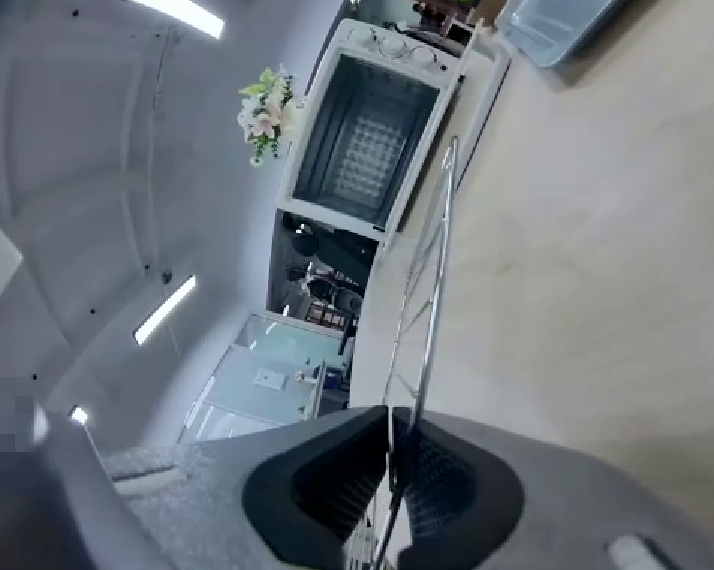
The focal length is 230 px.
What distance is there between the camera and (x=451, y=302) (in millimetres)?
180

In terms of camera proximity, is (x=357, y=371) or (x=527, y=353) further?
(x=357, y=371)

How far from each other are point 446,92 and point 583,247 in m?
0.453

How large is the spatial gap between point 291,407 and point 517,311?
380.8cm

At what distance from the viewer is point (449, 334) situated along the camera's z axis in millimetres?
166

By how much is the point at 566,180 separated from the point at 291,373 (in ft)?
13.540

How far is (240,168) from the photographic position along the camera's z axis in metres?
3.182

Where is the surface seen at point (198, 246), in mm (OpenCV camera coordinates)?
(-2938, -731, 3842)

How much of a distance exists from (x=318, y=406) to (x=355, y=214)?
249.1 cm

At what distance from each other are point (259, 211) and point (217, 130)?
141.1 centimetres

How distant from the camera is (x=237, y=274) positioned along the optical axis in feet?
14.062

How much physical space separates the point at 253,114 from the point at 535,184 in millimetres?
591

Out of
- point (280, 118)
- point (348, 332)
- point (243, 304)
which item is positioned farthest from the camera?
point (243, 304)

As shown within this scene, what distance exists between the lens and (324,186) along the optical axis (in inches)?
19.36

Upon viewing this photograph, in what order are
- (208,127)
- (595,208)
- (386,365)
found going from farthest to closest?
(208,127) → (386,365) → (595,208)

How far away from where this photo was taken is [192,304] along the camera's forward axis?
3.781 metres

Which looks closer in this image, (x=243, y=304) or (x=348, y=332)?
(x=348, y=332)

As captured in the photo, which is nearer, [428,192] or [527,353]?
[527,353]

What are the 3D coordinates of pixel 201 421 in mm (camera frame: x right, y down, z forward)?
(-2350, 1934, 2741)

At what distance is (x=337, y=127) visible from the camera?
43.6 cm

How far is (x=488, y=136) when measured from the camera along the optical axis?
188mm

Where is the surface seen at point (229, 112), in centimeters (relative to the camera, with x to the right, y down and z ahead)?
(-190.0, -246.7, 269.8)

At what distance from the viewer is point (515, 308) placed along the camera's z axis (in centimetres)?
10.7
